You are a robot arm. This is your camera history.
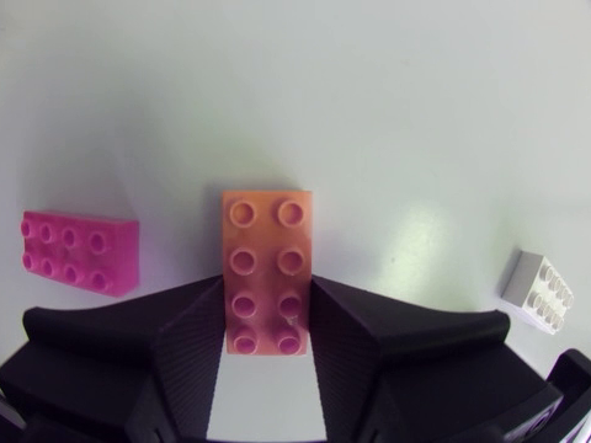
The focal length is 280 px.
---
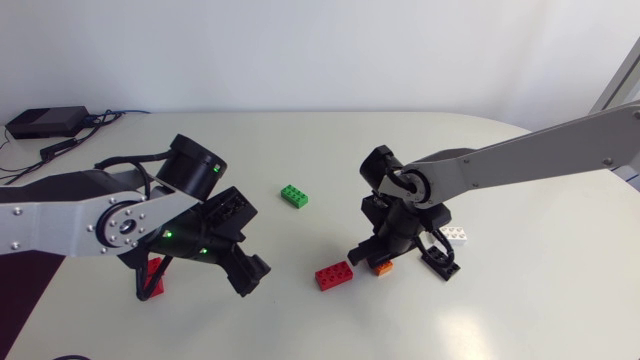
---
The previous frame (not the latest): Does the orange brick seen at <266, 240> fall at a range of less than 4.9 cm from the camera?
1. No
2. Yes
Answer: 1
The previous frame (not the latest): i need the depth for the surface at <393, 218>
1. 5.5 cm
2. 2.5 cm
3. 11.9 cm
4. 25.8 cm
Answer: 3
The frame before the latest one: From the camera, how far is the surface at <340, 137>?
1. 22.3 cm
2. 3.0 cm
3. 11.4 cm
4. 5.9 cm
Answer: 3
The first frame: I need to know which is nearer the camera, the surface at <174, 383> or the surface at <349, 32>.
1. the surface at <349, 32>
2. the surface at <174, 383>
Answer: 2
